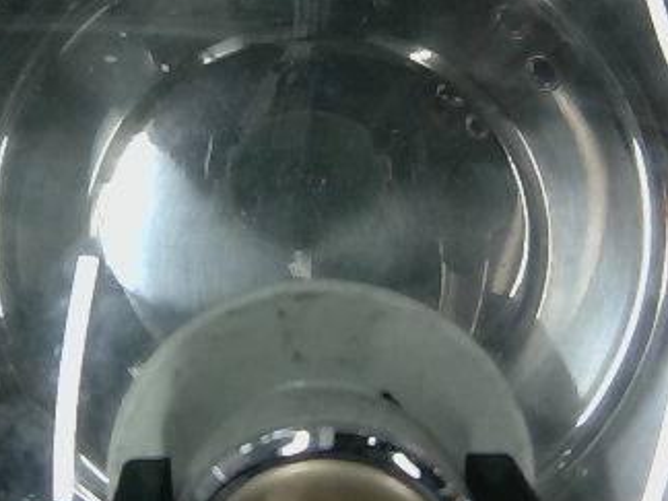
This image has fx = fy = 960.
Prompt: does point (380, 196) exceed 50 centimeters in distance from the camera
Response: No

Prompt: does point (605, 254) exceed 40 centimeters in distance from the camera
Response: No

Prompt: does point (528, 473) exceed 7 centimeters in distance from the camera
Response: Yes

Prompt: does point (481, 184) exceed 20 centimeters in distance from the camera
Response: Yes

